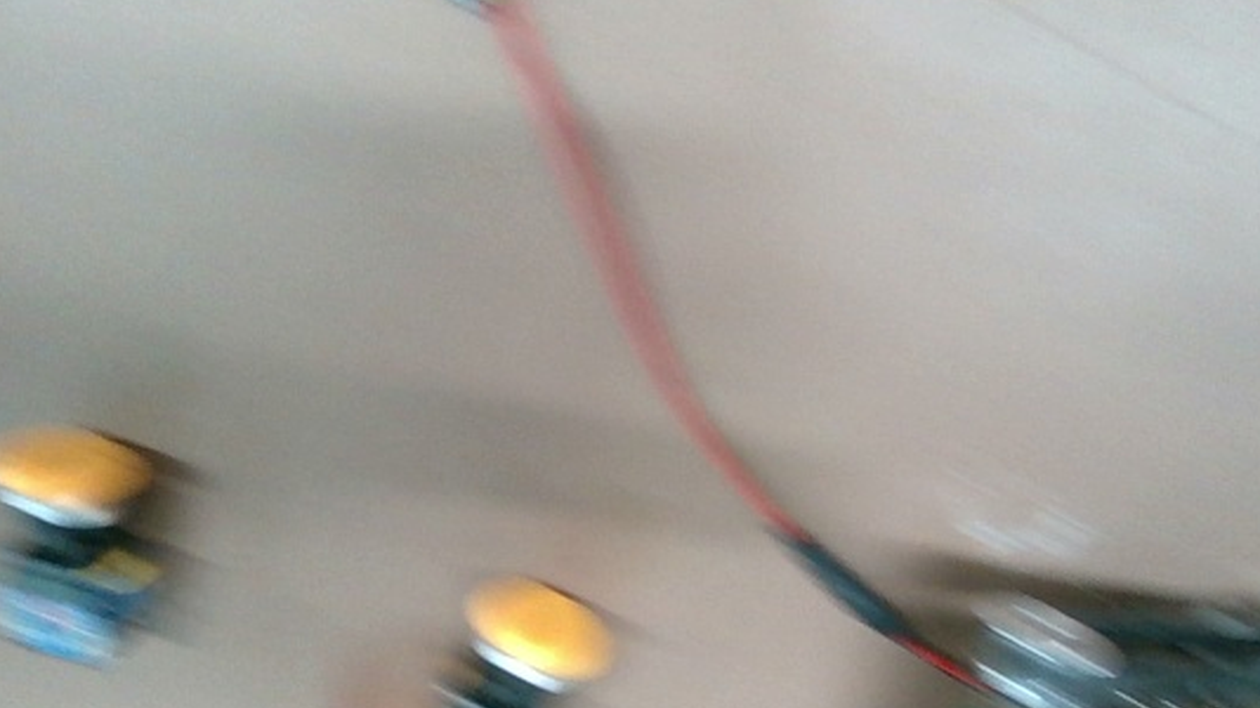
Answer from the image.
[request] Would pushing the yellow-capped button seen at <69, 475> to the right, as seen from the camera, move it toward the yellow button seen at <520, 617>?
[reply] yes
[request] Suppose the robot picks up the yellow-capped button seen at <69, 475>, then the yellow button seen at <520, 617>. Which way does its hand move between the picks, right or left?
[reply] right
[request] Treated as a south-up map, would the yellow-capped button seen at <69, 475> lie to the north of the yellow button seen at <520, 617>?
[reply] no
